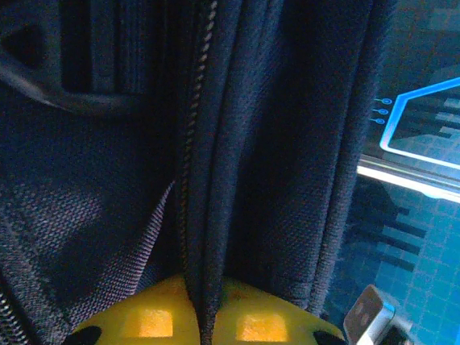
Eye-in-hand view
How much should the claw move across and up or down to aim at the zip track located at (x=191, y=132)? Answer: Shift it 0.3 centimetres to the left and 5.2 centimetres up.
